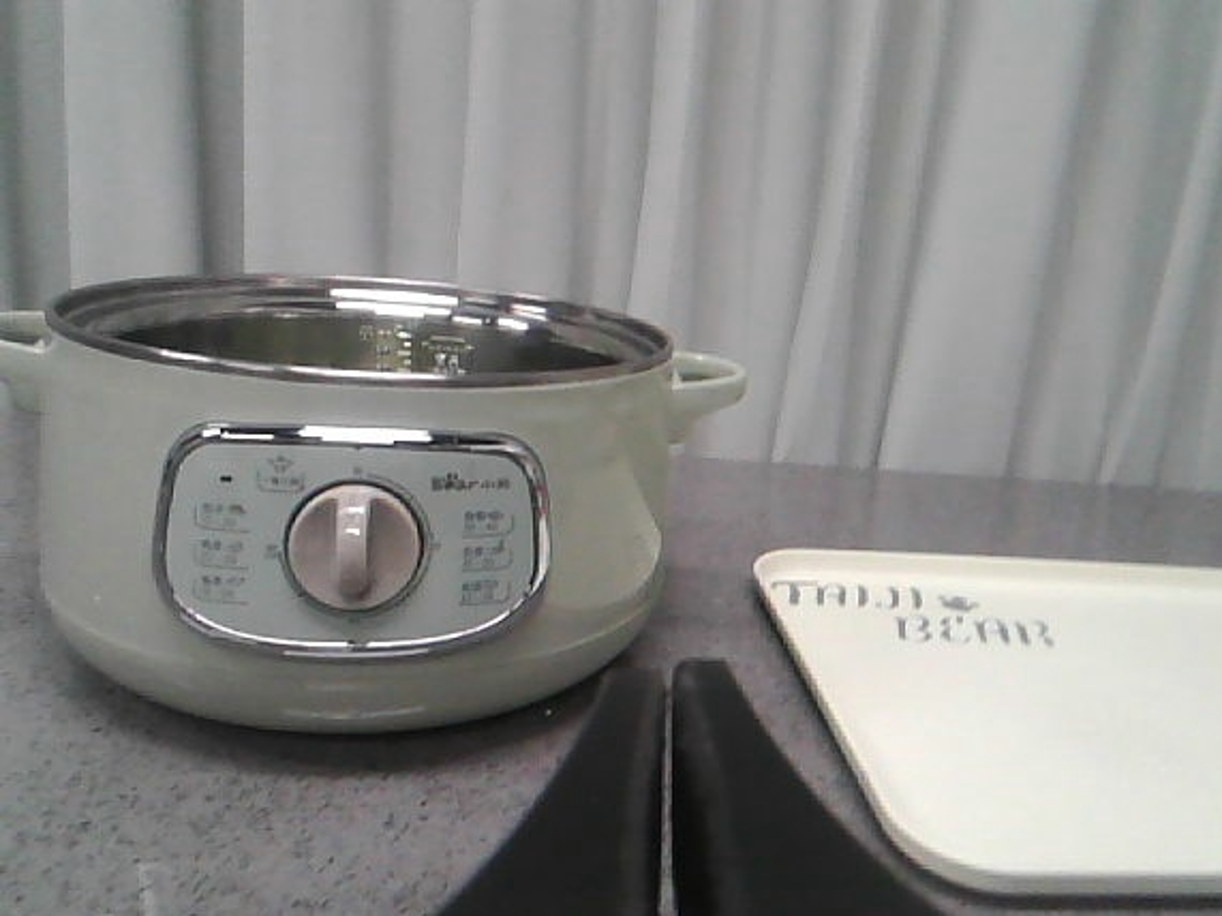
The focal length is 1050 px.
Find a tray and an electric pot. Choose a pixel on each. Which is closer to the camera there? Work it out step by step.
Tray: pixel (1058, 726), depth ≈ 43.0 cm
Electric pot: pixel (345, 504), depth ≈ 31.9 cm
Depths: 31.9 < 43.0
Closer: electric pot
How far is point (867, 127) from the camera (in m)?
0.740
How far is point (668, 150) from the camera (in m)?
0.735
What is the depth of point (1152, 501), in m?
0.807
